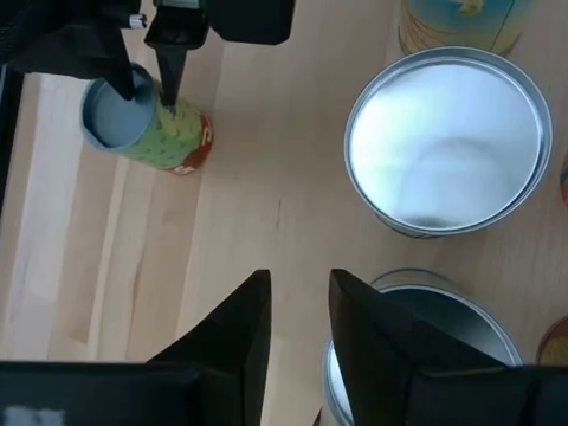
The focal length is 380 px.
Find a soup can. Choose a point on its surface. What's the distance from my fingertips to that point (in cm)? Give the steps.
Where the fingertips would meet: pixel (298, 284), depth ≈ 11.0 cm
Soup can: pixel (446, 149), depth ≈ 13.9 cm
Forward = object depth - fingertip depth = 13.9 - 11.0 = 2.9 cm
Right of the fingertips ≈ 5.7 cm
Down from the fingertips ≈ -4.4 cm
Distance = sqrt(forward^2 + right^2 + down^2) = sqrt(2.9^2 + 5.7^2 + (-4.4)^2) = 7.8 cm
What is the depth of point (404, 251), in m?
0.272
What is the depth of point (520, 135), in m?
0.130
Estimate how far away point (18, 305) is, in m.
0.398
